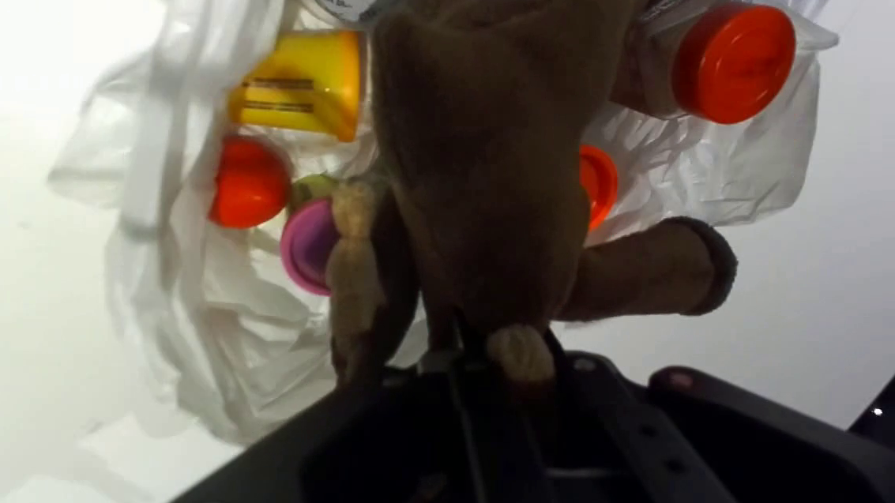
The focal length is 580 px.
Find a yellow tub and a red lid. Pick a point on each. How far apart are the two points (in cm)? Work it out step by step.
Yellow tub: at (298, 81), depth ≈ 24.4 cm
Red lid: at (249, 184), depth ≈ 25.5 cm
Offset across the image ≈ 4.8 cm
Depth offset = 25.5 - 24.4 = 1.1 cm
Total distance = √(offset across the image² + depth offset²) = √(4.8² + 1.1²) = 4.9 cm
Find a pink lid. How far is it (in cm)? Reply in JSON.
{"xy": [306, 245], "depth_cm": 26.7}
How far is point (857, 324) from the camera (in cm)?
50.9
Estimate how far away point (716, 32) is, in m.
0.216
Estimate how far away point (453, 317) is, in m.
0.142
